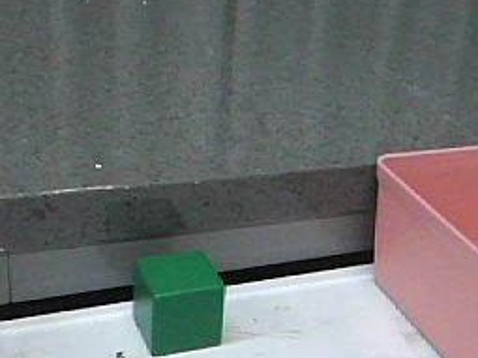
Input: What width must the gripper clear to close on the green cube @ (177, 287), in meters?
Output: My estimate is 0.061 m.
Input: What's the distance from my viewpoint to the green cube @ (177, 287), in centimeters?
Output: About 58.9 cm from the camera.
